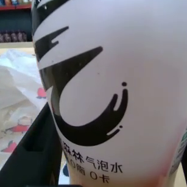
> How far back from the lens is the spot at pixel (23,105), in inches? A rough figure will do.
21 in
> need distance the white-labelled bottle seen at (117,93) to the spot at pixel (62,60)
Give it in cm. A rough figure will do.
2 cm
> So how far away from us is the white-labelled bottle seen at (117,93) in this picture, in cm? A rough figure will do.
6 cm
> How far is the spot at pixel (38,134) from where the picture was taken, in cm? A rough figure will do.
9 cm
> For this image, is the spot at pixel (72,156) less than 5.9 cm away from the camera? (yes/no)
no
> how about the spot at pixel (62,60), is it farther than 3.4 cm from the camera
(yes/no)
yes
